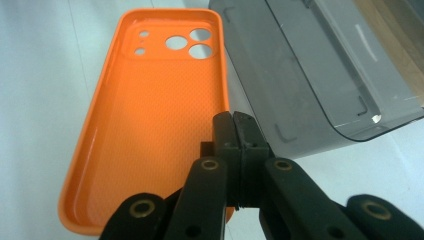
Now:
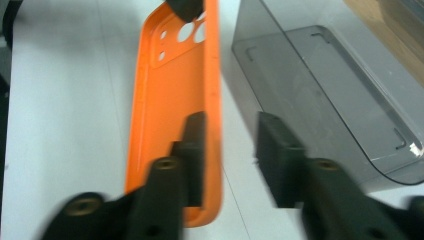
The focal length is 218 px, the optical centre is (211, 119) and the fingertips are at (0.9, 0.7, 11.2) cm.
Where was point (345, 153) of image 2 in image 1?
[314, 122]
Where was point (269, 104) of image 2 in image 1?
[246, 72]
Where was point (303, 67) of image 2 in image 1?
[281, 36]
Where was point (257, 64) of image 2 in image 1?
[234, 26]
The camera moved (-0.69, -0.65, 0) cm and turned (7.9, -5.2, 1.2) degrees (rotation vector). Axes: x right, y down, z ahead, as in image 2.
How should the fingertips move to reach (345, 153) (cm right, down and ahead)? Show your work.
Same point in image 1: (314, 122)
Lens distortion: small
With the camera's turn undone = (314, 122) rotated by (-7.9, 5.2, -1.2) degrees = (341, 151)
Shift in x = 341 - 345 = -4 px, too small to triangulate
Depth by eye ≈ 14.9 cm
Right of the camera = (x - centre x) * depth / focal length = (345 - 211) * 14.9 / 218 = 9.2 cm
Down from the camera = (y - centre y) * depth / focal length = (153 - 119) * 14.9 / 218 = 2.3 cm
Offset = (right, down, depth) - fingertips = (9.2, 2.3, 14.9) - (0.9, 0.7, 11.2) = (8.3, 1.6, 3.7) cm
Would the fingertips close on that exact spot? no
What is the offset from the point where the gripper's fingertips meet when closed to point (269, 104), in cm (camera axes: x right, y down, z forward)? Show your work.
Same point in image 1: (246, 72)
Lens distortion: small
With the camera's turn undone = (246, 72) rotated by (-7.9, 5.2, -1.2) degrees = (265, 101)
Shift in x = 265 - 269 = -4 px, too small to triangulate
Depth by eye ≈ 23.9 cm
Right of the camera = (x - centre x) * depth / focal length = (269 - 211) * 23.9 / 218 = 6.4 cm
Down from the camera = (y - centre y) * depth / focal length = (104 - 119) * 23.9 / 218 = -1.6 cm
Offset = (right, down, depth) - fingertips = (6.4, -1.6, 23.9) - (0.9, 0.7, 11.2) = (5.5, -2.3, 12.7) cm
Would the fingertips close on that exact spot? no
